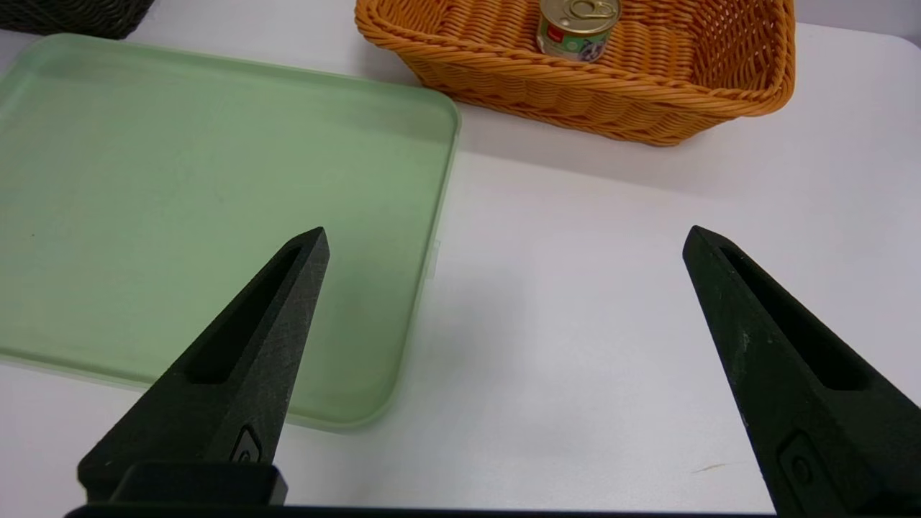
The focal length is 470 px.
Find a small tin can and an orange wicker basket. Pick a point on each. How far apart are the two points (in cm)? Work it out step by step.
Small tin can: pixel (573, 37), depth ~ 36.9 cm
Orange wicker basket: pixel (692, 70), depth ~ 39.8 cm
Offset in the image plane ~ 11.0 cm
Depth offset = 39.8 - 36.9 = 2.9 cm
Total distance = sqrt(offset in the image plane**2 + depth offset**2) = sqrt(11.0**2 + 2.9**2) = 11.4 cm
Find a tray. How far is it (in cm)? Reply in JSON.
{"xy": [183, 155], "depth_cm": 36.7}
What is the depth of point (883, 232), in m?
0.352
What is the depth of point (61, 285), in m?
0.322
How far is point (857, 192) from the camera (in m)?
0.367
